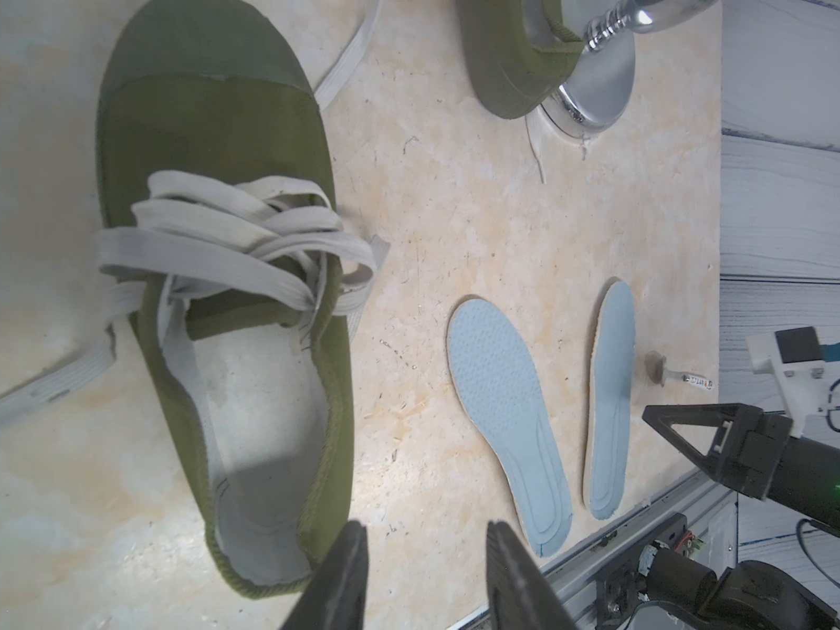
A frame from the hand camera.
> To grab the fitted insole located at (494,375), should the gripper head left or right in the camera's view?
Right
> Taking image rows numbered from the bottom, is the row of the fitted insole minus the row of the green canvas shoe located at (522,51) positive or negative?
Negative
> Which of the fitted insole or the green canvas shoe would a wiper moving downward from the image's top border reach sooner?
The green canvas shoe
